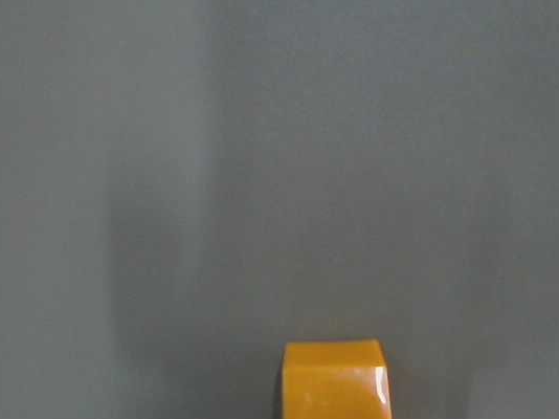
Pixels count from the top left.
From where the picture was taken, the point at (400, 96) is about 152 millimeters away.
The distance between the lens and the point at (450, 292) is 159 millimeters.
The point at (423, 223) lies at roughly 157 millimeters from the camera.
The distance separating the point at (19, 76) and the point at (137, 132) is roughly 42 millimeters.
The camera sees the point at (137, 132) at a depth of 158 millimeters.
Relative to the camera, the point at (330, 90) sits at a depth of 153 millimeters.
